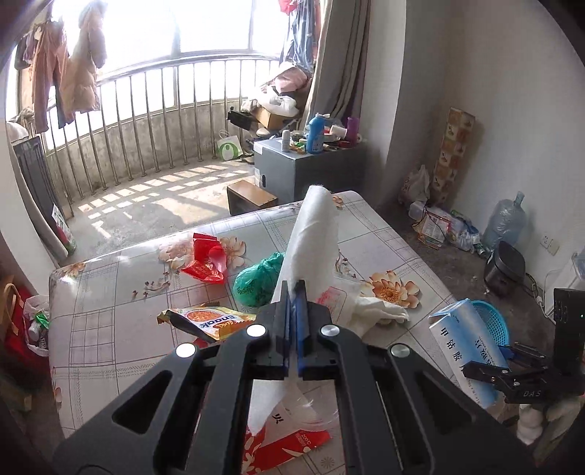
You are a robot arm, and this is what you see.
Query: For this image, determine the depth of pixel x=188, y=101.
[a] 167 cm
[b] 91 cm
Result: [a]
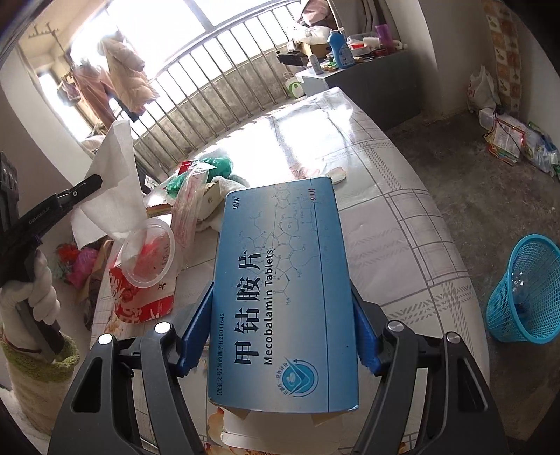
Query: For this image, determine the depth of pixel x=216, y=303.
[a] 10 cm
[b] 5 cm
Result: [a]
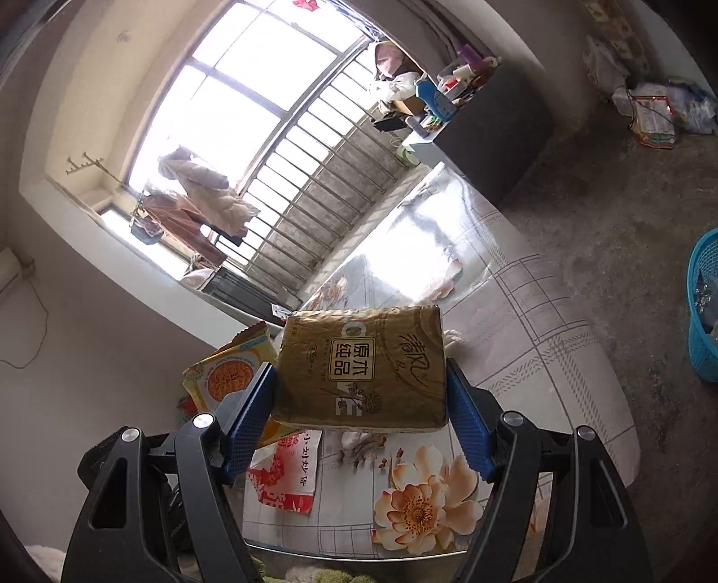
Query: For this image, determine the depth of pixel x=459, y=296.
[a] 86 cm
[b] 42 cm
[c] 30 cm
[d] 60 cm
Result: [c]
